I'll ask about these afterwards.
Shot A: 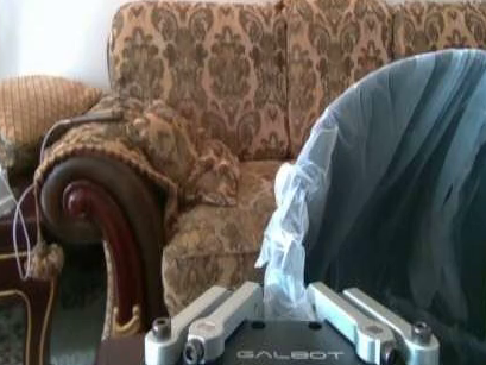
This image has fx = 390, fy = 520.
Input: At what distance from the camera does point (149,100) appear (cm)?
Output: 159.1 centimetres
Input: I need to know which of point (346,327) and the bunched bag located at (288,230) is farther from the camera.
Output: the bunched bag located at (288,230)
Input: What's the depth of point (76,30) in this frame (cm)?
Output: 181.7 centimetres
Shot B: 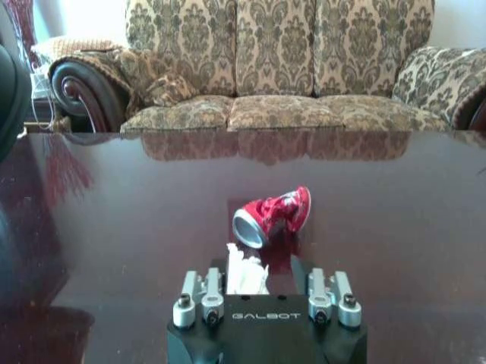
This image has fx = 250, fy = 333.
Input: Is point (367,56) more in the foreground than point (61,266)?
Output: no
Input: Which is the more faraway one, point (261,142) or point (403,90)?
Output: point (403,90)
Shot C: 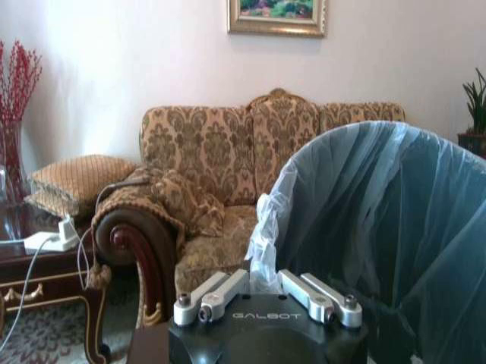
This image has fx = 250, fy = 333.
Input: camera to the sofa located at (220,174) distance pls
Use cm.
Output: 167.3 centimetres
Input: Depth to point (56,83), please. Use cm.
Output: 168.4 centimetres
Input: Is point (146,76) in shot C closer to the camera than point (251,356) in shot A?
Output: no
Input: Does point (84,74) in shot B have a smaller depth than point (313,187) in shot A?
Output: no
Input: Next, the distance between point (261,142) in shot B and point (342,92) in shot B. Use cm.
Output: 116.5 centimetres
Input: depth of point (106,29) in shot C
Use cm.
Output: 169.6 centimetres
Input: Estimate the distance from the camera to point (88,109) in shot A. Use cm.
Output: 153.9 centimetres
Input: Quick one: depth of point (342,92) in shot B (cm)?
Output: 165.7 centimetres
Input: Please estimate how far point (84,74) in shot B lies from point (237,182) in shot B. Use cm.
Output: 107.3 centimetres
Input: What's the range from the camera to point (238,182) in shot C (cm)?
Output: 170.8 centimetres
